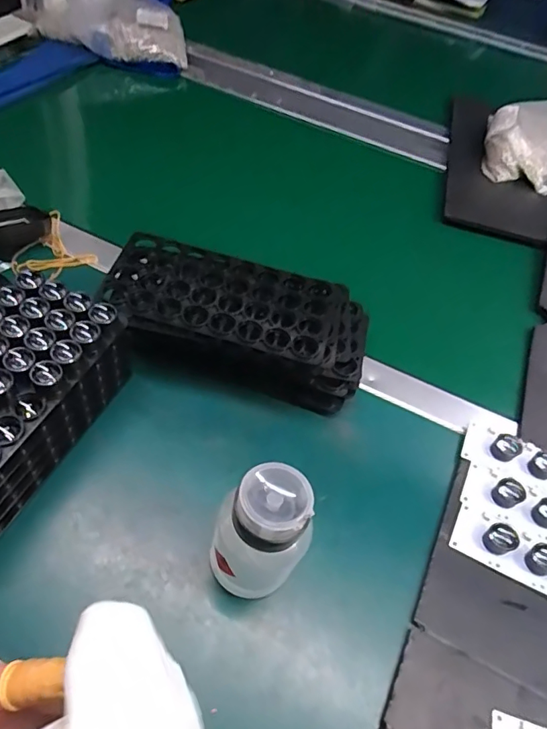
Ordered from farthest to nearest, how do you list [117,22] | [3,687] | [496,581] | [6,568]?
[117,22], [496,581], [6,568], [3,687]

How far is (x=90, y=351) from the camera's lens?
1.215 feet

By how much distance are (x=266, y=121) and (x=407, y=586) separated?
0.712 metres

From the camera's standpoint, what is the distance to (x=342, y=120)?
0.806 m

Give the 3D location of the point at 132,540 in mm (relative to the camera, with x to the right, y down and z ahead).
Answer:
(-110, 138, 365)

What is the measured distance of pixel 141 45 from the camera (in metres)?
0.815

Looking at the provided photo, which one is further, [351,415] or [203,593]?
[351,415]

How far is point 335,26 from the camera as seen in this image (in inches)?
47.79

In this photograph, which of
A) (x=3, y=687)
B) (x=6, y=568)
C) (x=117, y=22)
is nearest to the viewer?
(x=3, y=687)

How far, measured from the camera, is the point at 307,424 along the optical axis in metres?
0.451

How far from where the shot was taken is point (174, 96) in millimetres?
848

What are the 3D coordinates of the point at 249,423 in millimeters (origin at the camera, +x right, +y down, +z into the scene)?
(-23, 55, 442)

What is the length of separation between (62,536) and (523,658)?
345 mm

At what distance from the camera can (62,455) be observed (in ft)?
1.270

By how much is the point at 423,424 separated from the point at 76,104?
729 millimetres

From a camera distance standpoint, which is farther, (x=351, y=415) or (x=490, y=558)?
(x=351, y=415)

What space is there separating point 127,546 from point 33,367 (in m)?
0.152

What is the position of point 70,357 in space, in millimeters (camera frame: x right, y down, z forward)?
(-150, -4, 355)

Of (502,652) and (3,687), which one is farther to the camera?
(502,652)

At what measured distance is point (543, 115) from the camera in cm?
78.9

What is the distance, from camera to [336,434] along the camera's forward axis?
45.2 centimetres

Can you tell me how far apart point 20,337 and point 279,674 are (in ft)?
0.994

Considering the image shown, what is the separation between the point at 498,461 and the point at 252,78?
27.29 inches
